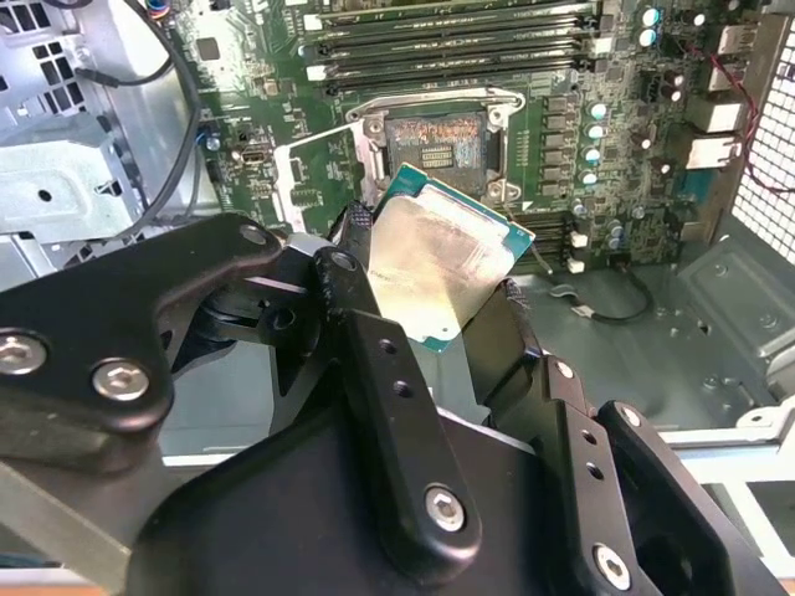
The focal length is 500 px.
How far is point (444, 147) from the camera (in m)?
0.293
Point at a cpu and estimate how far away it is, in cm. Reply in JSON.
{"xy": [441, 260], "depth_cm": 14.3}
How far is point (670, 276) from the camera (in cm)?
30.5
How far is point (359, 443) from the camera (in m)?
0.072
